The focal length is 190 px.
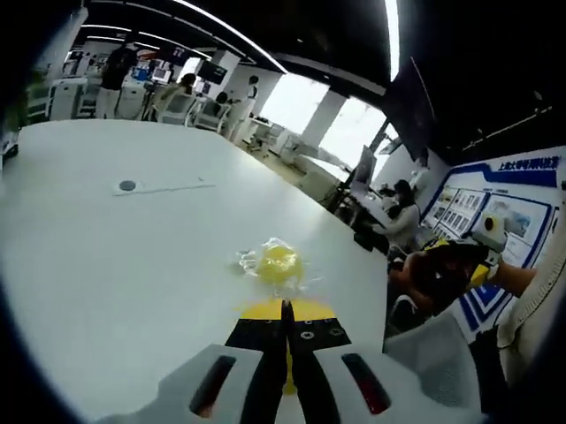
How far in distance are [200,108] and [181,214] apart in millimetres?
3024

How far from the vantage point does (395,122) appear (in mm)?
706

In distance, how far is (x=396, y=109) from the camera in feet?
2.142

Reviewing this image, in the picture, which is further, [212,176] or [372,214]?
[372,214]

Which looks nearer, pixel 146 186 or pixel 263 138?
pixel 146 186

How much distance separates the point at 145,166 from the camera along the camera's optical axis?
0.383 m

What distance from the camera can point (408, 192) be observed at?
65.12 inches

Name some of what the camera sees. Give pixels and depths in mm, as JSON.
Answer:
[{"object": "round disc", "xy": [128, 186], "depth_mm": 293}]

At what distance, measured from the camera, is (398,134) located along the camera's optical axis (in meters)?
0.774

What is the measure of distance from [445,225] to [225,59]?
7.480m

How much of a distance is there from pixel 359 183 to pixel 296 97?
16.131 ft

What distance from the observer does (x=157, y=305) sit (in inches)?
6.71

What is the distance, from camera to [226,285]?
26.1cm

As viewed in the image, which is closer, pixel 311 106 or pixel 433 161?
pixel 433 161

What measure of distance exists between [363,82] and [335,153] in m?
1.996

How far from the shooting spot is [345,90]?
162.66 inches

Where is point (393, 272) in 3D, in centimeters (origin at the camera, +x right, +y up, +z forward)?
(69.5, -39.4, 103.9)

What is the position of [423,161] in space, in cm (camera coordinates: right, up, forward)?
(178.1, 66.9, 190.7)
